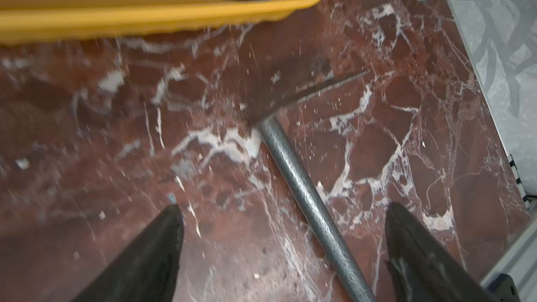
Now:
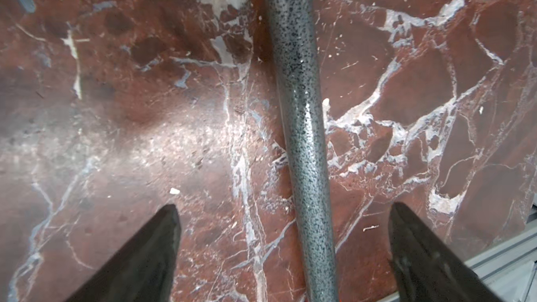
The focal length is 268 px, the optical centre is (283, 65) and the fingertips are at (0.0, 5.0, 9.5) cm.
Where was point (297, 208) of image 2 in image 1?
[331, 263]
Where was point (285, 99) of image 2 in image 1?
[295, 193]
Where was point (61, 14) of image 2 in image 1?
[185, 197]
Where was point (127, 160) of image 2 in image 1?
[228, 263]
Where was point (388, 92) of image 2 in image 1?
[353, 161]
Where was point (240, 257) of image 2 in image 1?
out of view
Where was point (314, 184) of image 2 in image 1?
[331, 235]
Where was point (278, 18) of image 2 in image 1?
[276, 153]
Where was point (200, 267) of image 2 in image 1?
out of view
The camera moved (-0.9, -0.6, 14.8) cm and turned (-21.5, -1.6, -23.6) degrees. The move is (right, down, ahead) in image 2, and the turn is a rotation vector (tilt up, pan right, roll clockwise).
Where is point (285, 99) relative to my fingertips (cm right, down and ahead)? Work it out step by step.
In image 1: (295, 193)
Lens distortion: small, but non-square pixels can throw off triangulation
Depth: about 13.7 cm
Right of the camera = (x - centre x) * depth / focal length = (285 - 283) * 13.7 / 268 = 0.1 cm
Down from the camera = (y - centre y) * depth / focal length = (99 - 65) * 13.7 / 268 = 1.7 cm
Offset = (right, down, depth) - fingertips = (0.1, 1.7, 13.7) - (0.0, 5.0, 9.5) = (0.1, -3.3, 4.2) cm
Between the fingers? no
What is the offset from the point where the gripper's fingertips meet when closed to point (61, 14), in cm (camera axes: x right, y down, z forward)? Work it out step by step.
In image 1: (185, 197)
Lens distortion: small
With the camera's turn undone = (185, 197) rotated by (21.5, 1.6, 23.6) degrees = (179, 46)
Parallax in x = 179 - 61 = 118 px
Pixels from centre = 179 - 283 = -104 px
Depth = (focal length * move right - pixels from centre * move ahead) / parallax = (268 * (-0.9) - (-104) * 14.8) / 118 = (-241.2 - (-1539.2)) / 118 = 1298 / 118 = 11.0 cm
Right of the camera = (x - centre x) * depth / focal length = (61 - 283) * 11.0 / 268 = -9.1 cm
Down from the camera = (y - centre y) * depth / focal length = (14 - 65) * 11.0 / 268 = -2.1 cm
Offset = (right, down, depth) - fingertips = (-9.1, -2.1, 11.0) - (0.0, 5.0, 9.5) = (-9.1, -7.1, 1.5) cm
Between the fingers? no
